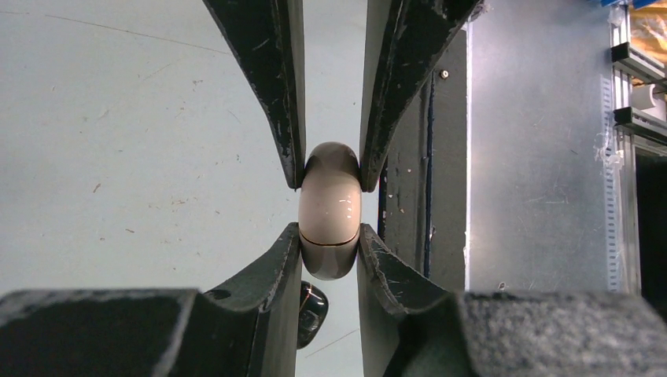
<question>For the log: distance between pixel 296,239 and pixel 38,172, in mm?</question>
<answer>210 millimeters</answer>
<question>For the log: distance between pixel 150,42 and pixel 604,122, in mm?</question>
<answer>696 millimeters</answer>
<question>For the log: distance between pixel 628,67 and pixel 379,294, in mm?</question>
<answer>813 millimeters</answer>
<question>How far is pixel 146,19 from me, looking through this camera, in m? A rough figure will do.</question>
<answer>0.26 meters</answer>
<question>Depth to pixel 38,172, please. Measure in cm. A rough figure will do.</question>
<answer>22 centimeters</answer>
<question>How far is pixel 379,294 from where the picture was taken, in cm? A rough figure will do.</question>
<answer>7 centimeters</answer>
